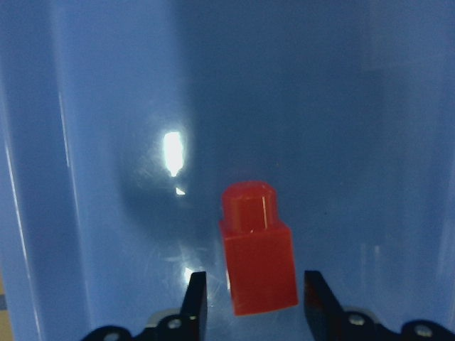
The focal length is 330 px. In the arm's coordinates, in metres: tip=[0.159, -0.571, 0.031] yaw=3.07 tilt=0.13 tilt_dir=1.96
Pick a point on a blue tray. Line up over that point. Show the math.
Blue tray: at (106, 106)
Where the gripper would land: (254, 289)
Offset right in the image ~ -0.073 m
Offset up in the image ~ 0.088 m
Image right, in the arm's axes = (cos(yaw), sin(yaw)) = (cos(3.07), sin(3.07)) = (-0.997, 0.072)
Image up, in the arm's axes = (-sin(yaw), cos(yaw)) = (-0.072, -0.997)
Move = offset right * image right + offset up * image up = -0.073 * (-0.997, 0.072) + 0.088 * (-0.072, -0.997) = (0.066, -0.093) m
New position = tip + move = (0.159, -0.571) + (0.066, -0.093) = (0.225, -0.664) m
Distance to move = sqrt(0.066**2 + (-0.093)**2) = 0.114 m
Lined up already (within 0.02 m)? 0.114 >= 0.02, so no
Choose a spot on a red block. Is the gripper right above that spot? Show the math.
Red block: at (258, 256)
Where the gripper would land: (254, 289)
Offset right in the image ~ 0.002 m
Offset up in the image ~ 0.016 m
Image right, in the arm's axes = (cos(yaw), sin(yaw)) = (cos(3.07), sin(3.07)) = (-0.997, 0.072)
Image up, in the arm's axes = (-sin(yaw), cos(yaw)) = (-0.072, -0.997)
Move = offset right * image right + offset up * image up = 0.002 * (-0.997, 0.072) + 0.016 * (-0.072, -0.997) = (-0.003, -0.016) m
New position = tip + move = (0.159, -0.571) + (-0.003, -0.016) = (0.156, -0.587) m
Distance to move = sqrt((-0.003)**2 + (-0.016)**2) = 0.016 m
Lined up (within 0.02 m)? 0.016 < 0.02, so yes
